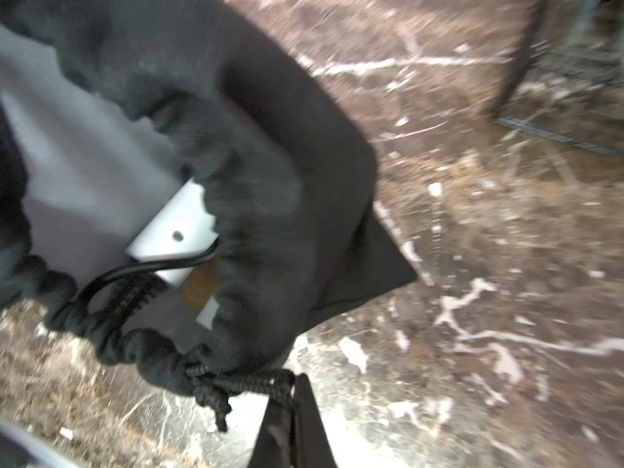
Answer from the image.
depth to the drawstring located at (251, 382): 90 millimeters
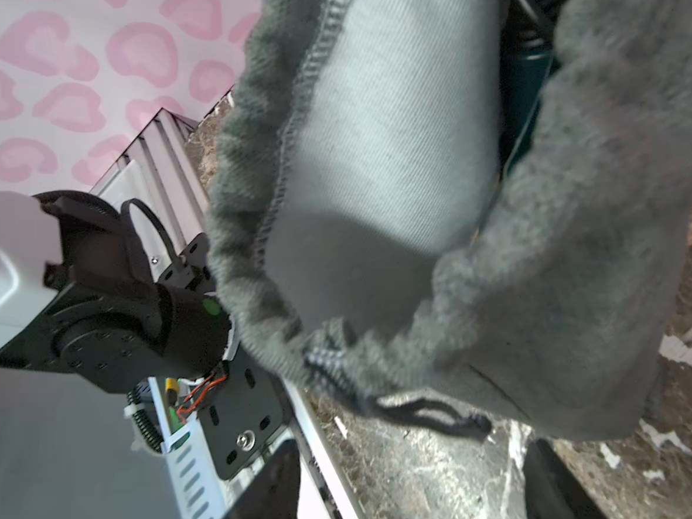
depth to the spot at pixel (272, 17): 95 millimeters
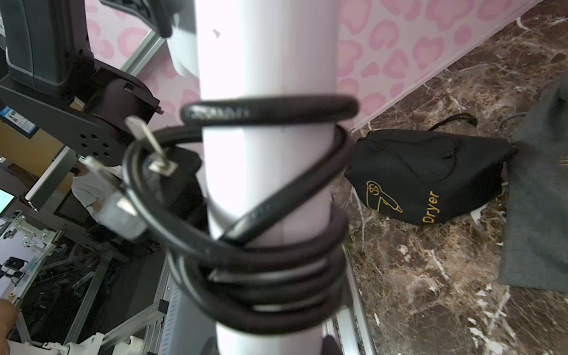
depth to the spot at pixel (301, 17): 56 millimeters
